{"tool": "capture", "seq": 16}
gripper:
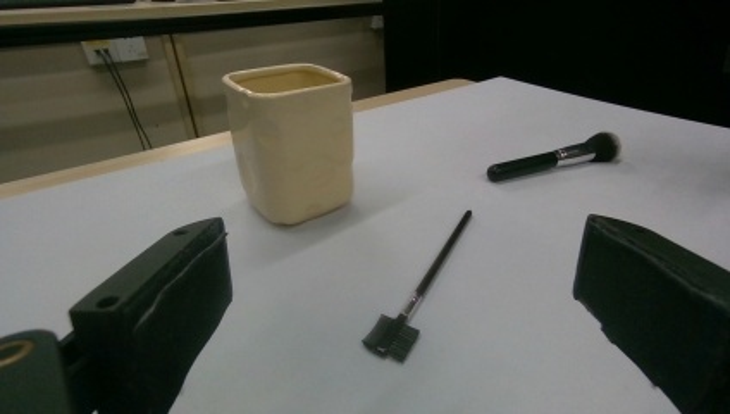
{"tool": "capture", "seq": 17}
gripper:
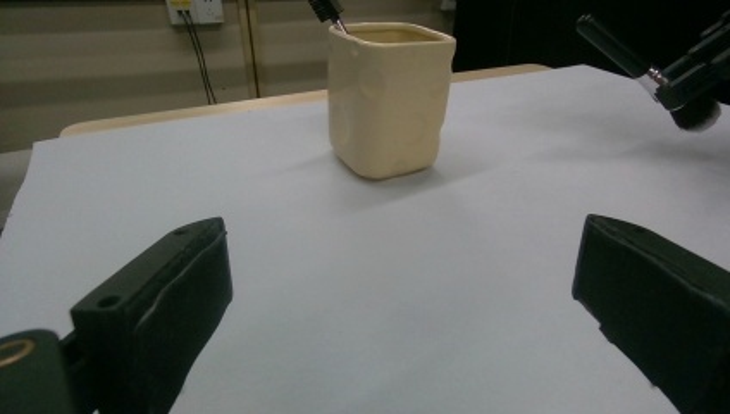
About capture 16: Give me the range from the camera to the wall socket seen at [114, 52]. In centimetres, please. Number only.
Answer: 115.7
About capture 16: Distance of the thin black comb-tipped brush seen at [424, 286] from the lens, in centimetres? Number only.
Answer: 24.6
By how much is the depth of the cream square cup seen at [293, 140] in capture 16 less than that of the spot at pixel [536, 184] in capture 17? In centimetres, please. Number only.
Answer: 6.0
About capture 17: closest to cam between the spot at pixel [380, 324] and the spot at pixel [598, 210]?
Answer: spot at pixel [380, 324]
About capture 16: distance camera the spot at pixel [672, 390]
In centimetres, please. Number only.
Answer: 6.5
